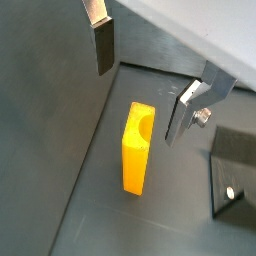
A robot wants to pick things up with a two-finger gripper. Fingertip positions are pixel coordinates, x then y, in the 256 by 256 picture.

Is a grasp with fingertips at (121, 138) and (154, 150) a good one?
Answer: Yes

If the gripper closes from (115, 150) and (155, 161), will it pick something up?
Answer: Yes

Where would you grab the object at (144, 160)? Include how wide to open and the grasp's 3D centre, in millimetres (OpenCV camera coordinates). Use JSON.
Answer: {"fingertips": [[118, 138], [157, 150]], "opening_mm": 51, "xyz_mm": [16, 14, 199]}

